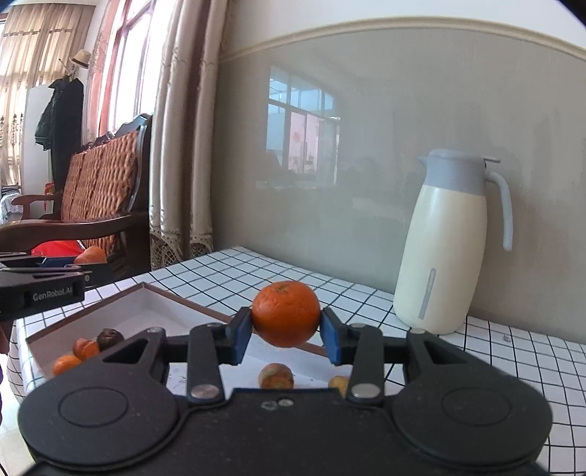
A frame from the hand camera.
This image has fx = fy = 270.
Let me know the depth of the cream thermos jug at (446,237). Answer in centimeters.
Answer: Maybe 33.8 centimeters.
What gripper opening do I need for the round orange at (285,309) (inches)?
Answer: Something like 1.4 inches.
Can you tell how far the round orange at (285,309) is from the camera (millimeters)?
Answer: The camera is 132 millimeters from the round orange at (285,309).
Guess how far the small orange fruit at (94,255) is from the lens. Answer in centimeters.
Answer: 21.1 centimeters, roughly.
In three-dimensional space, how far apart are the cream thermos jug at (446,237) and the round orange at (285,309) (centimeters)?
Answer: Looks like 30.8 centimeters.
